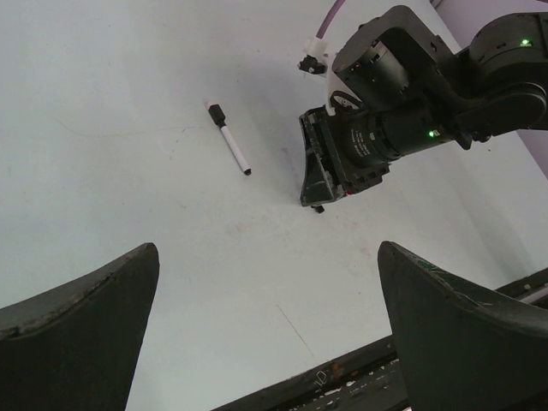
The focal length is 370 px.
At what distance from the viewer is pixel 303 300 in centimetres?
41.4

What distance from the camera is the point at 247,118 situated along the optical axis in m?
0.504

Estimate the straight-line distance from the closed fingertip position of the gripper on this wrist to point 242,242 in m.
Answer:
0.271

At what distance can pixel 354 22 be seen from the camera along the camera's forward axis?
73.4 centimetres

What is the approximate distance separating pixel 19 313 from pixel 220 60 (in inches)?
20.21

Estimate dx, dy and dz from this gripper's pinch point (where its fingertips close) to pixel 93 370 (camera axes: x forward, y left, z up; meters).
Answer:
(-0.055, 0.044, -0.024)

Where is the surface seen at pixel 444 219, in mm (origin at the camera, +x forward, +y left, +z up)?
(572, -266, -22)

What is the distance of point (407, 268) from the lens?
0.384 ft

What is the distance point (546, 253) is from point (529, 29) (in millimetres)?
528

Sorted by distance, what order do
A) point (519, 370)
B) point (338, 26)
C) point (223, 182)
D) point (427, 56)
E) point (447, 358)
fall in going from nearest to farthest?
point (519, 370), point (447, 358), point (427, 56), point (223, 182), point (338, 26)

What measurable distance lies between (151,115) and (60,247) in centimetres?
18.9

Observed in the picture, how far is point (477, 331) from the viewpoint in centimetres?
7.7

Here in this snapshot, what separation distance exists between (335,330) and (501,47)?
12.20 inches

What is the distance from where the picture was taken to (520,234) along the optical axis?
635 millimetres

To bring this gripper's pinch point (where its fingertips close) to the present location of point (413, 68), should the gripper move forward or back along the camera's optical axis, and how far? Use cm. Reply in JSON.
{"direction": "forward", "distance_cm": 13.0}

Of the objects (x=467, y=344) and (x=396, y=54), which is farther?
(x=396, y=54)

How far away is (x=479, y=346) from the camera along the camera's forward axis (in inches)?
2.99

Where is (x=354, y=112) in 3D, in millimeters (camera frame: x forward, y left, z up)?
(379, -83, 96)

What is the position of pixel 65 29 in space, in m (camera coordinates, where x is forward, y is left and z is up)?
(0.452, 0.258, 0.218)

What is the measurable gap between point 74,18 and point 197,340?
0.425m

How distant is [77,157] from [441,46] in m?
0.361

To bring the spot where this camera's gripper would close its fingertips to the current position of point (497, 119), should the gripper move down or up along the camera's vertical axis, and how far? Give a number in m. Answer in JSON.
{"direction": "up", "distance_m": 0.081}

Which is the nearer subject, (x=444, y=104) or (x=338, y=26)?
(x=444, y=104)

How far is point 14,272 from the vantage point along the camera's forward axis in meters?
0.317

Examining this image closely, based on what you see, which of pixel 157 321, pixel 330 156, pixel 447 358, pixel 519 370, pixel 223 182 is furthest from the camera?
pixel 223 182

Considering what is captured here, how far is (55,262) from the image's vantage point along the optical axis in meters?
0.333

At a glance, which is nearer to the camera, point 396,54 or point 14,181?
point 396,54
